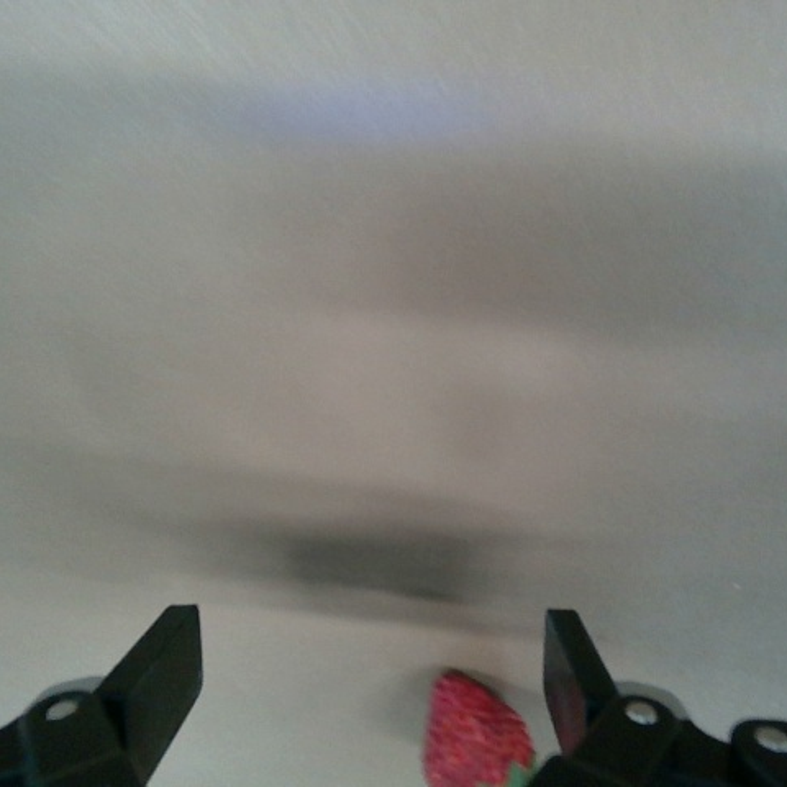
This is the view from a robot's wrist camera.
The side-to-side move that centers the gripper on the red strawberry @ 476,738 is 26 millimeters to the right.
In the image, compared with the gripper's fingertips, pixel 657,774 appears lower.
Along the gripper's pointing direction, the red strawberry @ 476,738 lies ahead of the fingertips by 7 millimeters.
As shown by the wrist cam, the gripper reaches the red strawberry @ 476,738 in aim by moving down.
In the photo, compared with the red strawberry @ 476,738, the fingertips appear higher.
